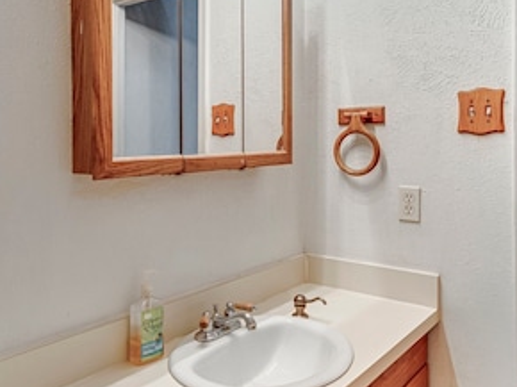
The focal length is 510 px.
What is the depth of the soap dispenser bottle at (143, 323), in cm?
115.1
